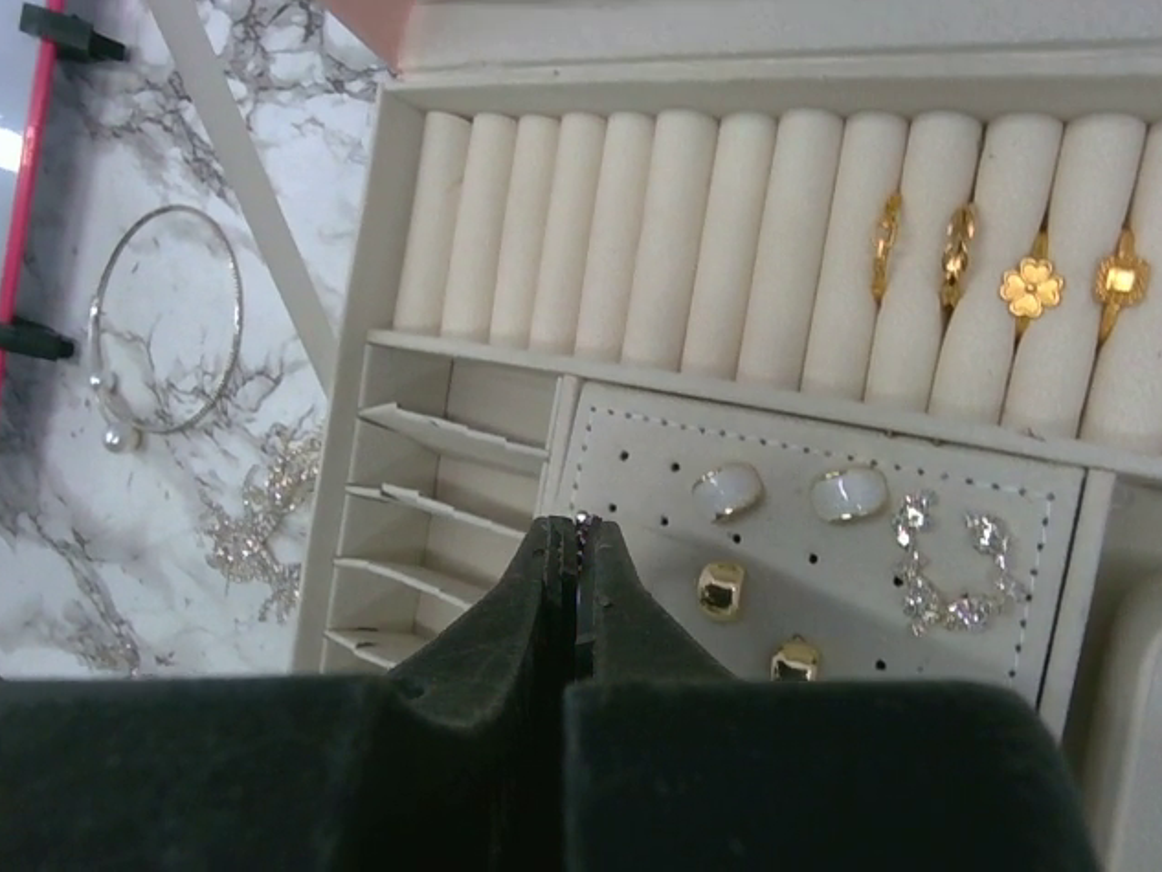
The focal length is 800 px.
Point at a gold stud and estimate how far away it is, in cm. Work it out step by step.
Pixel: (718, 592)
Opposite edges: (721, 562), (721, 621)
Size in the image = 621 − 562 = 59 px
Actual size ≈ 1.2 cm
Depth = focal length × actual size / size in the image = 800 × 1.2 / 59 = 16.3 cm
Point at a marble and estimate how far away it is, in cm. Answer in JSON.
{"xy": [65, 573], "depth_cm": 40.9}
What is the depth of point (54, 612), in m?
0.413
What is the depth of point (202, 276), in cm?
36.2
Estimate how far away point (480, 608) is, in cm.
10.0
